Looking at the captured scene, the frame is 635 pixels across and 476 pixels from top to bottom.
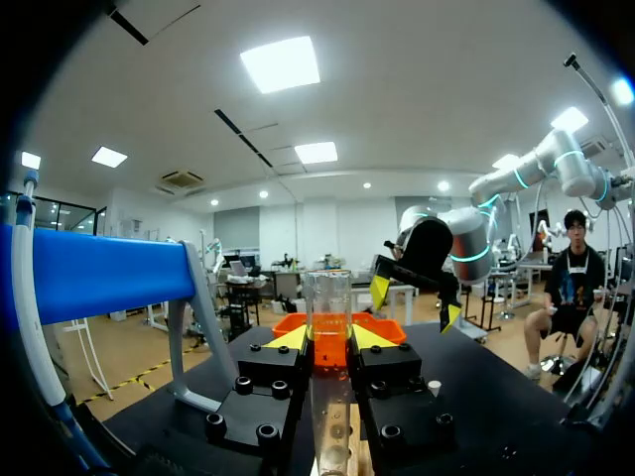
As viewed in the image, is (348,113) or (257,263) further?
(257,263)

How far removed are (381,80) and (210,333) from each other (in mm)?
2252

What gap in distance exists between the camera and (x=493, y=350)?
1.433 m

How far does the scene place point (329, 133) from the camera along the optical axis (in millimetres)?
2519

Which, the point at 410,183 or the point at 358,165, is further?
the point at 410,183

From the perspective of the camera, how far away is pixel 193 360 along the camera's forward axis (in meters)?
1.587

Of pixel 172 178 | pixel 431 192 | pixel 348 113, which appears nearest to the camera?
pixel 348 113

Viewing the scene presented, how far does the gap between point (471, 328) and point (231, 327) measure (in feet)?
9.241

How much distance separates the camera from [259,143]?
8.492 feet

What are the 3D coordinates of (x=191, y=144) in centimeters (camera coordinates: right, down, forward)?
(-189.7, -145.3, 221.7)

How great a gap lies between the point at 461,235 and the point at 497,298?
4212 mm

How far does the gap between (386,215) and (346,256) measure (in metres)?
1.469

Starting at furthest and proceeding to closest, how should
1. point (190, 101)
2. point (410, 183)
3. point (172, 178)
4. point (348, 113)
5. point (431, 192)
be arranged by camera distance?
1. point (431, 192)
2. point (410, 183)
3. point (172, 178)
4. point (348, 113)
5. point (190, 101)

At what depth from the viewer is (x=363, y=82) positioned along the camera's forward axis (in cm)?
155.9

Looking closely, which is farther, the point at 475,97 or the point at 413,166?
the point at 413,166

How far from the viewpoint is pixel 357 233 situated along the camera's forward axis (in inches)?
205.97

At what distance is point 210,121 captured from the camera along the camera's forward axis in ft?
6.121

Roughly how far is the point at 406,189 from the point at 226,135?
13.203 ft

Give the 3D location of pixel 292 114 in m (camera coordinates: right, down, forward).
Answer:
(-0.416, -1.546, 2.052)

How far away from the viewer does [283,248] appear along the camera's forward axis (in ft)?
17.557

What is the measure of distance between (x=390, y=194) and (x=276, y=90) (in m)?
4.039

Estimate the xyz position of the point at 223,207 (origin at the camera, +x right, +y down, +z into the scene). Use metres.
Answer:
(-2.871, -1.121, 5.220)

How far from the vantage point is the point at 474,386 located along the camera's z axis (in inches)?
9.78
